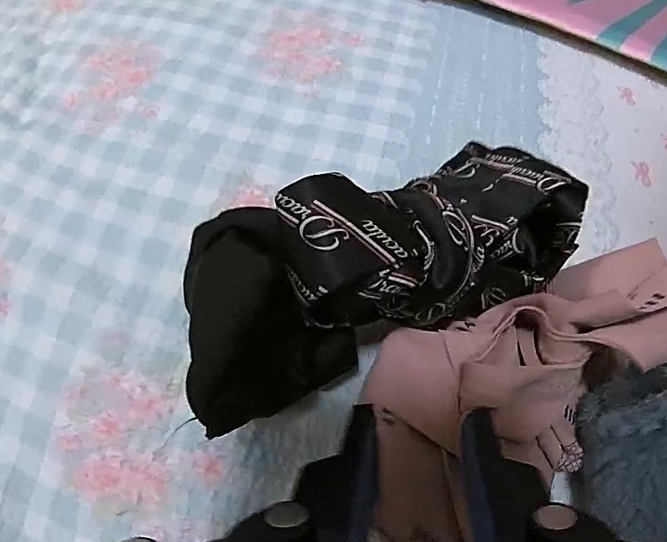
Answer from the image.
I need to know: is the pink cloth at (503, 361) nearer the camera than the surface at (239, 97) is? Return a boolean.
true
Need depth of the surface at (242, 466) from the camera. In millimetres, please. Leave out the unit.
124
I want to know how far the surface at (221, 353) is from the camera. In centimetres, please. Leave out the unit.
9.4
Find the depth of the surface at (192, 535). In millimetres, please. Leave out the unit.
113
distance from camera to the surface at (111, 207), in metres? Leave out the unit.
0.162
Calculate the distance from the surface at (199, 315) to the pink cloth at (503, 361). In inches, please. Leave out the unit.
2.7
